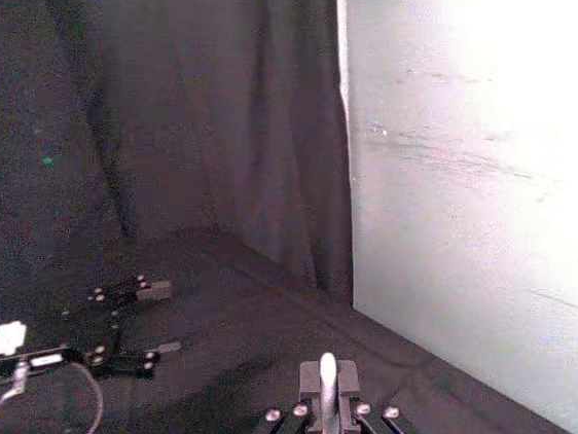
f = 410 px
I want the one farther from the camera, the surface at column 350, row 358 or the spoon at column 327, row 375.
The surface at column 350, row 358, by depth.
What's the camera's distance to the surface at column 21, row 40? I need it in m.
The camera is 0.634 meters from the surface at column 21, row 40.
Is the surface at column 42, row 290 out past 0.36 meters from the camera? (yes/no)
yes
Range to the surface at column 96, row 48? I need it in m.
Roughly 0.693 meters from the viewpoint.
what is distance of the surface at column 292, row 240 to the camera
I need it in m.
The camera is 0.963 meters from the surface at column 292, row 240.
